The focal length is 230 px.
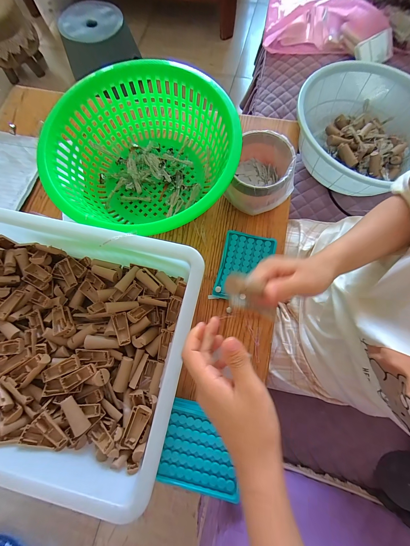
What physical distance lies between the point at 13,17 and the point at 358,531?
6.591ft

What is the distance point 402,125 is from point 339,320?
544mm

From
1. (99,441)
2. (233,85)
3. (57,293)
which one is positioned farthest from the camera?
(233,85)

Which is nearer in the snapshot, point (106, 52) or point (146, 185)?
point (146, 185)

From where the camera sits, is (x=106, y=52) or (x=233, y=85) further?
(x=233, y=85)

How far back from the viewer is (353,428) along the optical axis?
0.43 metres

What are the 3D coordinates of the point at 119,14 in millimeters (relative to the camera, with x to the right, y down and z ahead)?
(-365, -1100, 971)

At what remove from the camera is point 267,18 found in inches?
27.06

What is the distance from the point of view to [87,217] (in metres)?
0.34

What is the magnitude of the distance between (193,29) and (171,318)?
167.3 cm

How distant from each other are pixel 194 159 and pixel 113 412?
48.4cm

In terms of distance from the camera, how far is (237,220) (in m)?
0.46

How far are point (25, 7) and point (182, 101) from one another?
5.946 feet

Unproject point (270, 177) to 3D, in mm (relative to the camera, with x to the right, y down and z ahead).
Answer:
(128, -187, 447)

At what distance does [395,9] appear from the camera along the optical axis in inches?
24.00

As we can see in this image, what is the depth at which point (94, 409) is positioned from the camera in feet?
1.07

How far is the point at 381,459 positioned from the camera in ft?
1.36

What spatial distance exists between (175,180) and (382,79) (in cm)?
56.1

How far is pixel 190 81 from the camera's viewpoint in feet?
1.33

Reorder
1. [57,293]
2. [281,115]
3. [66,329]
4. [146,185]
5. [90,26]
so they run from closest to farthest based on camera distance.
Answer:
[66,329], [57,293], [146,185], [281,115], [90,26]

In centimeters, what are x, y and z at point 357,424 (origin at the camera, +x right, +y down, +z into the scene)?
(28.7, 28.6, 43.1)

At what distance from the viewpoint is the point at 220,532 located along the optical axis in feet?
1.01

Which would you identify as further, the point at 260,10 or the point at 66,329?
the point at 260,10
